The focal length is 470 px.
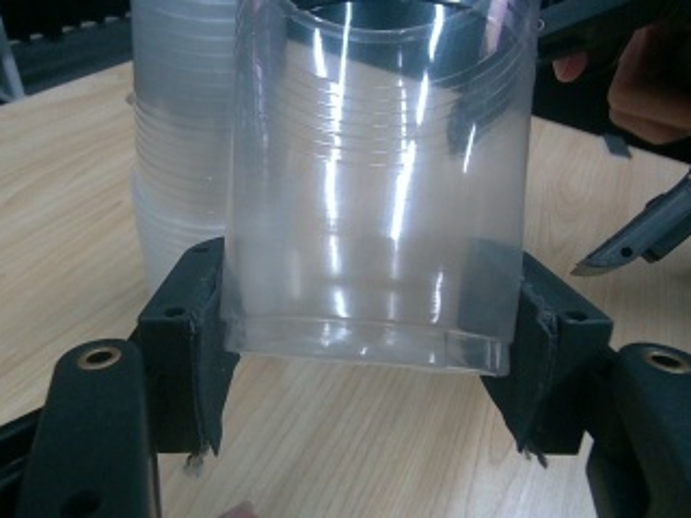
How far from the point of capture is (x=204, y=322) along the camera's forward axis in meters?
0.074

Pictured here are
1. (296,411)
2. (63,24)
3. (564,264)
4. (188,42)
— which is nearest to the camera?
(188,42)

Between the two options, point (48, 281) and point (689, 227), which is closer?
point (689, 227)

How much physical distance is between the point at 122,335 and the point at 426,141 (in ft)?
0.718

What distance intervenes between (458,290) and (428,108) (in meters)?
0.030

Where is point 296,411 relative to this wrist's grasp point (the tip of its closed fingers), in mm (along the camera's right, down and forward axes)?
(-25, 68, 113)

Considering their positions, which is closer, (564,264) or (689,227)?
(689,227)

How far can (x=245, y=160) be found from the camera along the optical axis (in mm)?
81

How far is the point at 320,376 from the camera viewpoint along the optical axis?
24.3cm

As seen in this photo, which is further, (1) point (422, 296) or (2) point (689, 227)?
(2) point (689, 227)

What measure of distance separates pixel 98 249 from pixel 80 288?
3.5 centimetres

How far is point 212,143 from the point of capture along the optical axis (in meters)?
0.163

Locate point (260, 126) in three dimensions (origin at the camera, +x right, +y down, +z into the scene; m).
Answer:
(-0.015, -0.023, 0.079)

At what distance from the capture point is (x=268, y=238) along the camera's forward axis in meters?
0.079

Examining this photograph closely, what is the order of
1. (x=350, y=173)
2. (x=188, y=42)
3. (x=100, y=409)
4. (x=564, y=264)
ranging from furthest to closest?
1. (x=564, y=264)
2. (x=188, y=42)
3. (x=350, y=173)
4. (x=100, y=409)

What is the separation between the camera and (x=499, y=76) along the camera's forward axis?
0.256ft

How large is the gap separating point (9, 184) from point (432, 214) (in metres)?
0.357

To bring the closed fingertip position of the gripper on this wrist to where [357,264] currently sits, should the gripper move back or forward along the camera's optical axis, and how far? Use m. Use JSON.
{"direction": "back", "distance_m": 0.036}

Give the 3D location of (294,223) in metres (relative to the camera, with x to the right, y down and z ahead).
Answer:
(-0.009, -0.006, 0.078)

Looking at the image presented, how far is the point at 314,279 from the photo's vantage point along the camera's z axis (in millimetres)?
77

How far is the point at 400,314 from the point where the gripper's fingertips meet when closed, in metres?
0.037

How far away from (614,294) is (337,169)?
1.033 feet

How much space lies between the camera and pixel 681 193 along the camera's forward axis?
144 mm

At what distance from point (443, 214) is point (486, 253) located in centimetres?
1.0

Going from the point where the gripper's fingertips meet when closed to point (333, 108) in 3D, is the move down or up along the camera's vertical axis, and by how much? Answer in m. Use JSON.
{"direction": "up", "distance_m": 0.031}

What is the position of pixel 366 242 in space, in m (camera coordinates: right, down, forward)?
(0.003, -0.003, 0.077)

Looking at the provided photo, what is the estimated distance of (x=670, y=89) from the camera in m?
0.197
